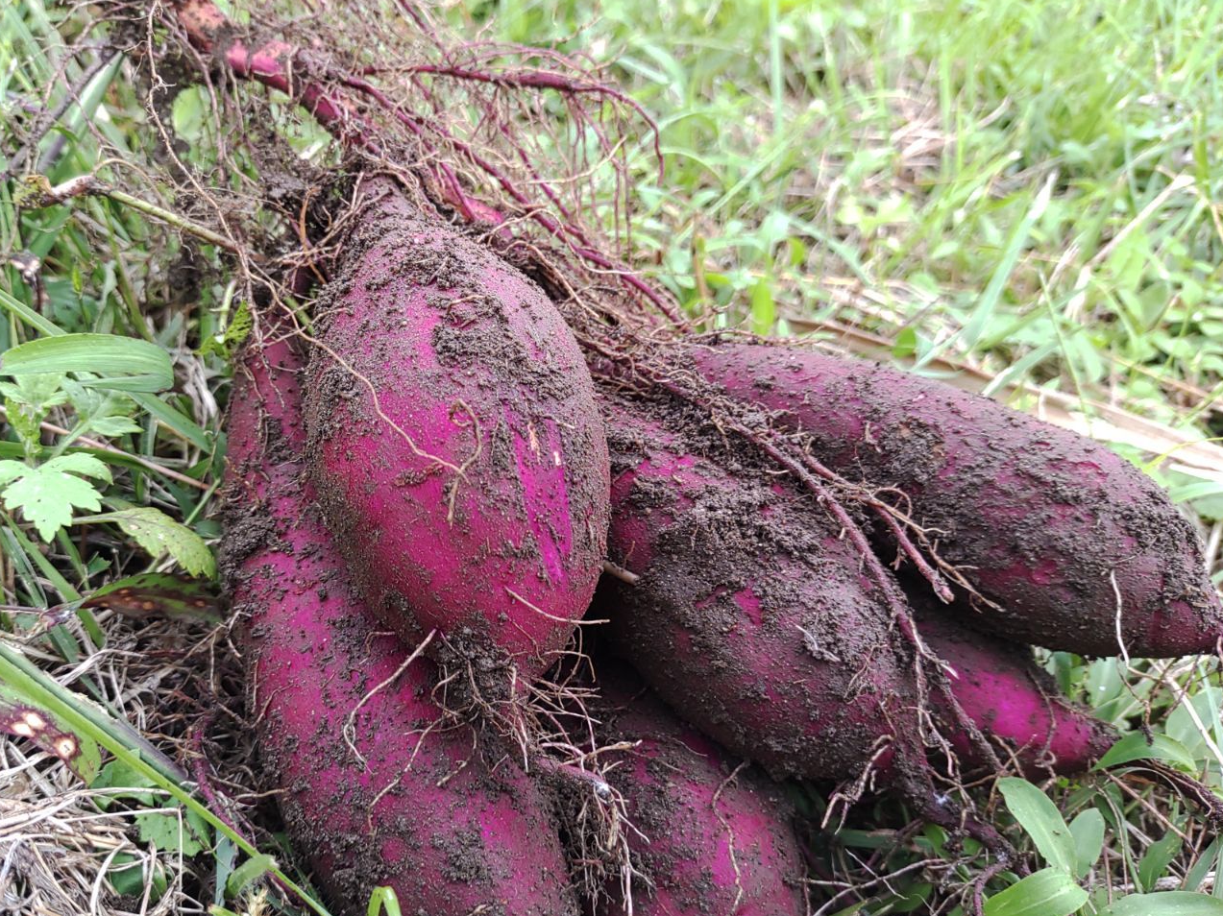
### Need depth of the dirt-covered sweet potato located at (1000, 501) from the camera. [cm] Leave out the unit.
31.0

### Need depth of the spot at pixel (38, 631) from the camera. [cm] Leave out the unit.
29.7

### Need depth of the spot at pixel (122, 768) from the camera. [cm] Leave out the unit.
28.4

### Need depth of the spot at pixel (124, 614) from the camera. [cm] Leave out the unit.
32.1

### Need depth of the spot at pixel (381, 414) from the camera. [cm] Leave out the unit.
27.4

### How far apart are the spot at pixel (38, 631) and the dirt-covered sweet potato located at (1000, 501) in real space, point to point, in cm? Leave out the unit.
24.5

